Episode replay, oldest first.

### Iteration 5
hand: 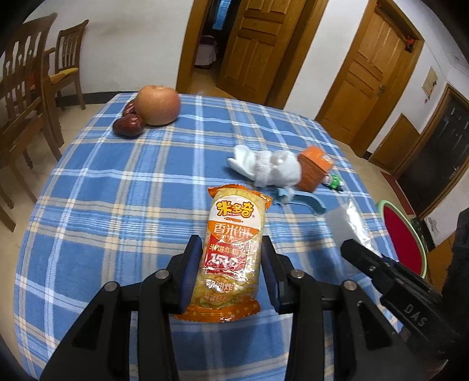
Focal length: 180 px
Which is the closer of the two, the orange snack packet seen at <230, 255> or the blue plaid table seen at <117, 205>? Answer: orange snack packet
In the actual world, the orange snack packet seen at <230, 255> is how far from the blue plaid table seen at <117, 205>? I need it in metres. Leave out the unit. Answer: 0.131

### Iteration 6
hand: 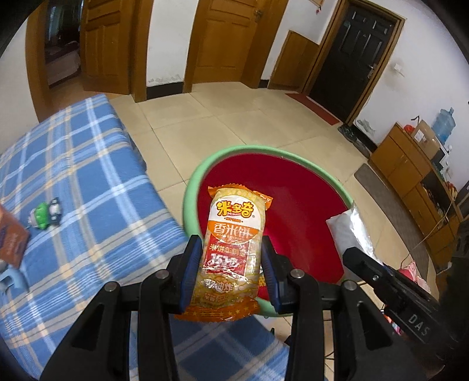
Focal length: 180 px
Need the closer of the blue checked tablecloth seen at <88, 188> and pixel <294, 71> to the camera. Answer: blue checked tablecloth seen at <88, 188>
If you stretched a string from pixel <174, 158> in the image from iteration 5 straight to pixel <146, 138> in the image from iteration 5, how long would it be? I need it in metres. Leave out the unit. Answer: 0.064

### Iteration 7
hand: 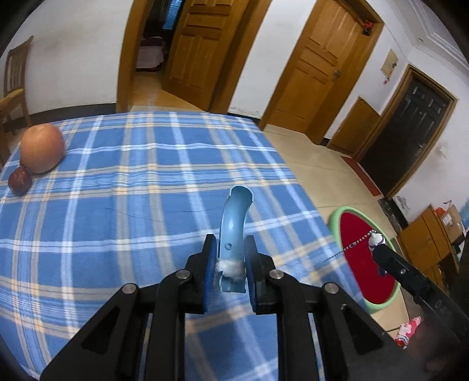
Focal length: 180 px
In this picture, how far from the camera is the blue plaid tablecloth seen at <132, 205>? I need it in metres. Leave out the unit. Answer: 0.174

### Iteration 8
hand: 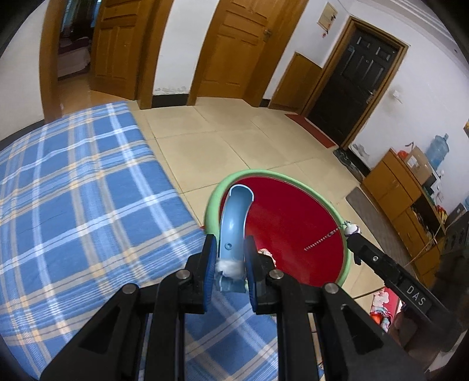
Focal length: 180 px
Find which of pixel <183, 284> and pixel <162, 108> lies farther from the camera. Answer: pixel <162, 108>
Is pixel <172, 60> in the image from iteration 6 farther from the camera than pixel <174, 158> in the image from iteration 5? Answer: Yes.

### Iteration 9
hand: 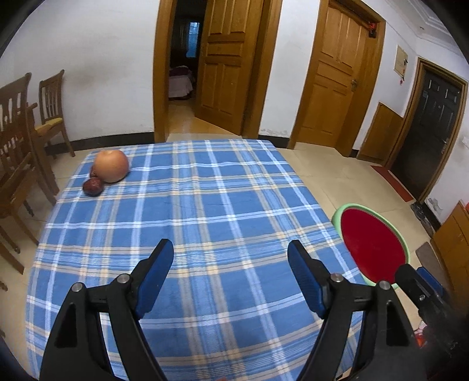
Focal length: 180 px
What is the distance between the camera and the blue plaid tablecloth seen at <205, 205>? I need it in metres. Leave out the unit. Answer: 0.301
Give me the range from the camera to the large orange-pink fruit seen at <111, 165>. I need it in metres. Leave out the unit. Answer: 0.284
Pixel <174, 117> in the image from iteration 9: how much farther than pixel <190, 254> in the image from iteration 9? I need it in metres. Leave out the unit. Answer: 2.006
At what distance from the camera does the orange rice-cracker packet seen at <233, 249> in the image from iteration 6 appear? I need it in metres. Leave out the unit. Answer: 0.106
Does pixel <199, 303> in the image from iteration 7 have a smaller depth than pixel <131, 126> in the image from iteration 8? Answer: Yes.
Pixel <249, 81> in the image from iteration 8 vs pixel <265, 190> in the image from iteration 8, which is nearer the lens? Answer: pixel <265, 190> in the image from iteration 8
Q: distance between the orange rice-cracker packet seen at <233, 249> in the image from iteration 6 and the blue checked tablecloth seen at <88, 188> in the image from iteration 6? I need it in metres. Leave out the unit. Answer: 0.162
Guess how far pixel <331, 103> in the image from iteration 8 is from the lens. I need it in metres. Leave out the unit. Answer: 2.182
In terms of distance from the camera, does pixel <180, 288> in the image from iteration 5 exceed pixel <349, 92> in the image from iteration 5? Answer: No.
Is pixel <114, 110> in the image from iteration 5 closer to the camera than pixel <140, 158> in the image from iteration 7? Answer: No.
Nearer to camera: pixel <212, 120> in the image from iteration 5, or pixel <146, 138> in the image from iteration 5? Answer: pixel <146, 138> in the image from iteration 5
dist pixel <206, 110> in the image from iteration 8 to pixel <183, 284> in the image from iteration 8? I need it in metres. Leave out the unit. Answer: 1.738
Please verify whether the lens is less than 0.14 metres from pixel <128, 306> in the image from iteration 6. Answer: Yes.
